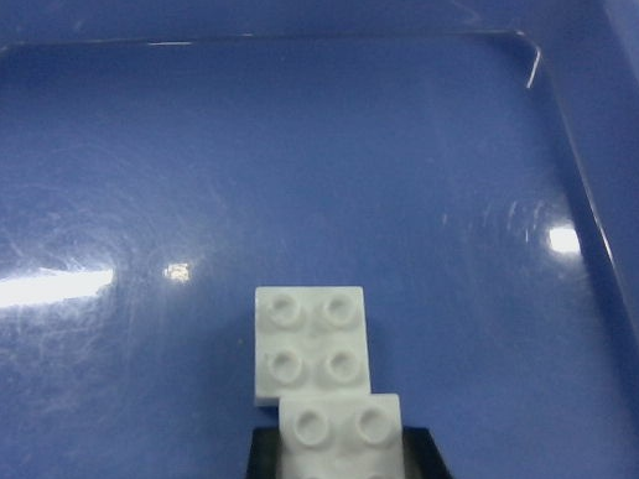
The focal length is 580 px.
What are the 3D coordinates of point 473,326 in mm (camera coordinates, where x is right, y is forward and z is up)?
(50, 190, -28)

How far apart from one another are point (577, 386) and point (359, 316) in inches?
3.08

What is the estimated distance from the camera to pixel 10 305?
17.6cm

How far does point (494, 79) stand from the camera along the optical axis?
0.233 m

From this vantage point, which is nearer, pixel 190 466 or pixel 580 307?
pixel 190 466

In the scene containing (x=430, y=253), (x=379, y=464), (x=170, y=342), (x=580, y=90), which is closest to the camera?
(x=379, y=464)

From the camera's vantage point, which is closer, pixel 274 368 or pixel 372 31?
pixel 274 368

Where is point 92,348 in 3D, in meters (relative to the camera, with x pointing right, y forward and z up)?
(-0.070, 0.174, -0.033)

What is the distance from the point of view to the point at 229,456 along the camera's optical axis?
0.165 m

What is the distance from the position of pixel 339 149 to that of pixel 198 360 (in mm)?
92

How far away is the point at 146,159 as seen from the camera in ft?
0.665

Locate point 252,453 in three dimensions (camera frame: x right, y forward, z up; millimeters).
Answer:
(-17, 140, -53)

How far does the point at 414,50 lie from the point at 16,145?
155 mm

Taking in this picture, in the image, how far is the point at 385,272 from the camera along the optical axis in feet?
0.638

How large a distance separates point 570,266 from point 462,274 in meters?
0.039

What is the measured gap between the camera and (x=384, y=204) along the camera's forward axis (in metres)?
0.205

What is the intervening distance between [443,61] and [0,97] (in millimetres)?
169

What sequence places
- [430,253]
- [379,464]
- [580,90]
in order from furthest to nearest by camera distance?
[580,90] > [430,253] > [379,464]

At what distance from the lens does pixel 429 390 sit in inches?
7.08

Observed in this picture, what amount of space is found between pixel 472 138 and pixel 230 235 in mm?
99

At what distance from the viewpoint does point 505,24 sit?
24.0cm

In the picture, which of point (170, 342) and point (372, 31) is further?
point (372, 31)

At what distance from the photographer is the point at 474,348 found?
187mm
